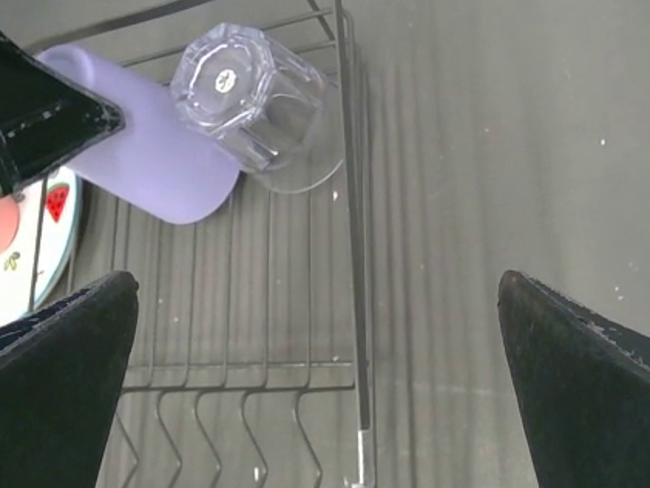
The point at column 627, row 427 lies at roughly 88 millimeters from the camera.
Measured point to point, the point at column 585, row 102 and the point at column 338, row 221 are 169 millimeters apart.
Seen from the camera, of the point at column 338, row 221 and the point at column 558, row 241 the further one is the point at column 338, row 221.
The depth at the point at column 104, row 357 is 128 millimeters.
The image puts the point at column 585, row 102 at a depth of 348 millimeters.
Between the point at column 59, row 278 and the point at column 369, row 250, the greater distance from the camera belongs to the point at column 59, row 278.
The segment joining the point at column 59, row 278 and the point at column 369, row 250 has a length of 271 millimeters.
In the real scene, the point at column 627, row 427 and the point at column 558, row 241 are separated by 270 millimeters, point to point.
